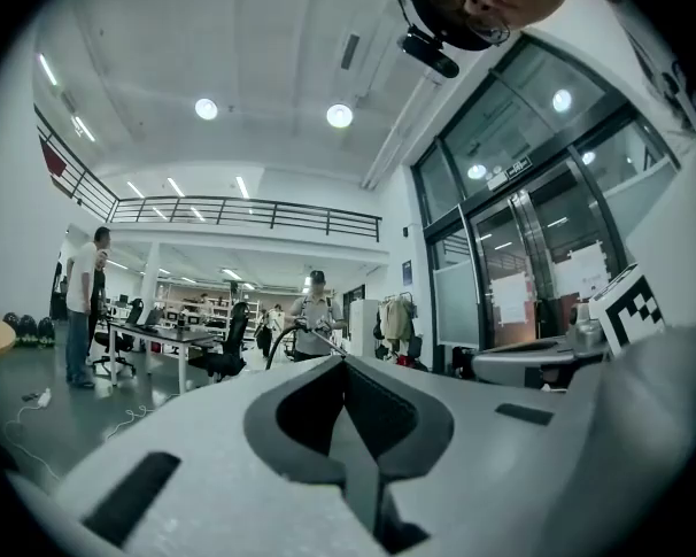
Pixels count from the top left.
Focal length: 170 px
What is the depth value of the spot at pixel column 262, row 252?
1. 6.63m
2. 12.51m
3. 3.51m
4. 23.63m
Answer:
3. 3.51m
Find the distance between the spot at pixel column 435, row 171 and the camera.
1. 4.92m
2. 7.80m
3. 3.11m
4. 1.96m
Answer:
3. 3.11m
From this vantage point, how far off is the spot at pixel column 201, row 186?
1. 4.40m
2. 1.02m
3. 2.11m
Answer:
1. 4.40m
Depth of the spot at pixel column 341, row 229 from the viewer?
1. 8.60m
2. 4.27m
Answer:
2. 4.27m
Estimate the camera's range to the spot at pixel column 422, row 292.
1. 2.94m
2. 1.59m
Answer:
1. 2.94m
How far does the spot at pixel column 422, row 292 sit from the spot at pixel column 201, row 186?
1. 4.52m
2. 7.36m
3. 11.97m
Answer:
2. 7.36m
